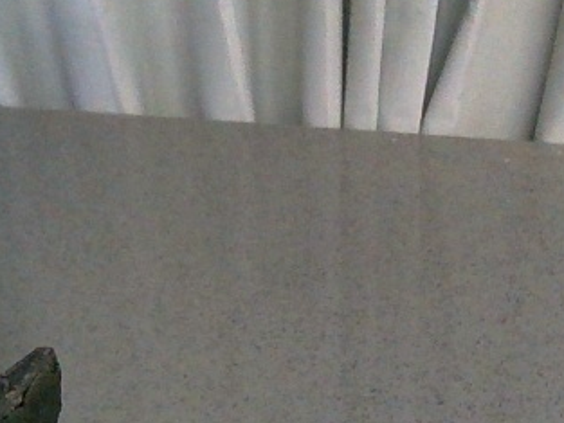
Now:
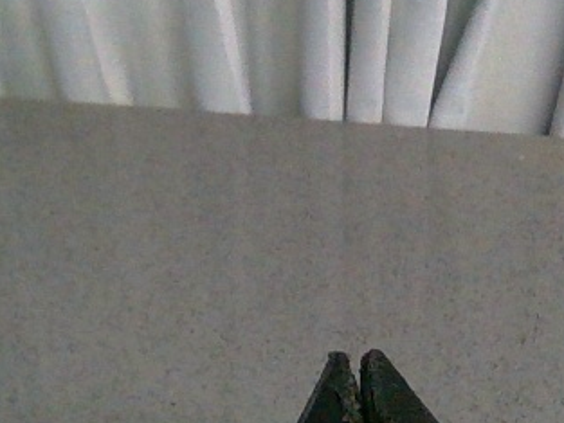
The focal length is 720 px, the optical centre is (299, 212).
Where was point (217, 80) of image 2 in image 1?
[223, 91]
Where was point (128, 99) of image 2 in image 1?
[139, 110]
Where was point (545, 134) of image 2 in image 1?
[528, 139]
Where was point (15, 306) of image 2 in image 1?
[38, 293]
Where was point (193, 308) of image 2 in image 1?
[202, 294]
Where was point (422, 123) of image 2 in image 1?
[414, 130]
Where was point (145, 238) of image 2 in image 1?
[156, 232]
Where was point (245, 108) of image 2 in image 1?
[249, 118]
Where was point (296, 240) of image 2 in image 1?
[297, 234]
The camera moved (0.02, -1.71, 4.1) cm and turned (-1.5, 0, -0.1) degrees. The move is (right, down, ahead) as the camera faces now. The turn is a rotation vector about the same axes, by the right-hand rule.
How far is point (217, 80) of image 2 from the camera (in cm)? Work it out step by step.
In image 1: (223, 91)
Lens distortion: small
With the camera's turn undone = (223, 91) rotated by (1.5, 0, 0.1) degrees = (223, 71)
Disparity in y = 71 - 80 = -9 px, too small to triangulate
Estimated depth ~ 64.8 cm
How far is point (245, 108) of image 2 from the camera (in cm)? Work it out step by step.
In image 1: (249, 118)
Lens distortion: small
With the camera's turn undone = (249, 118) rotated by (1.5, 0, 0.1) degrees = (249, 99)
Disparity in y = 99 - 108 = -9 px, too small to triangulate
Estimated depth ~ 66.7 cm
